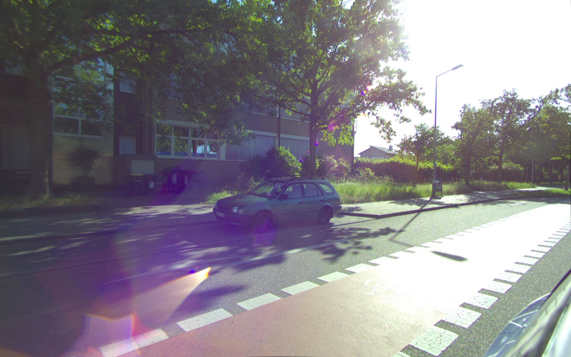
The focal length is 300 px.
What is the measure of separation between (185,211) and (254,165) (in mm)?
10463

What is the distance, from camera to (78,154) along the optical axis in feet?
52.4

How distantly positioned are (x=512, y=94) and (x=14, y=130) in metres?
48.2

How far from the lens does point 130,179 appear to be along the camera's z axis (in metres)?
14.3

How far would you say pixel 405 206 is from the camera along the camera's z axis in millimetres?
13692

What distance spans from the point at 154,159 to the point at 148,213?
23.0 feet

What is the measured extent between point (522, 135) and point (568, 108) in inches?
239

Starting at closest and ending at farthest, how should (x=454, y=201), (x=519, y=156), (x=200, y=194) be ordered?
(x=200, y=194)
(x=454, y=201)
(x=519, y=156)

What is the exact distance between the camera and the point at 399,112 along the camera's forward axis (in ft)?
53.8

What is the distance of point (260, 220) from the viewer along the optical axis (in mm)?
7682

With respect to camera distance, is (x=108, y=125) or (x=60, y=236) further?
(x=108, y=125)

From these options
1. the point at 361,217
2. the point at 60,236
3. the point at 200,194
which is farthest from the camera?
the point at 200,194

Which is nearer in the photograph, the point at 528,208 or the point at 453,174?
the point at 528,208

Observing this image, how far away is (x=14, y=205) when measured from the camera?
8210 millimetres

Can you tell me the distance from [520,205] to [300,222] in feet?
44.9

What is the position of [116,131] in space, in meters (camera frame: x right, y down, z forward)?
(-8.09, -2.06, 14.46)

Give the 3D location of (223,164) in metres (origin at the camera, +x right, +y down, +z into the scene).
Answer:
(-4.32, -0.75, 21.98)

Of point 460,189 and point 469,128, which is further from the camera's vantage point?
point 469,128

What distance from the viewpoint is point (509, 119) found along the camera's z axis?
3745 centimetres

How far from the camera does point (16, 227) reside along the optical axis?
22.5ft

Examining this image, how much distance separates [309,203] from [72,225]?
613 cm

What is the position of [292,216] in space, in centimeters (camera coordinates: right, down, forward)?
(32, 114, 840)

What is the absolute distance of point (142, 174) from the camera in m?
14.4
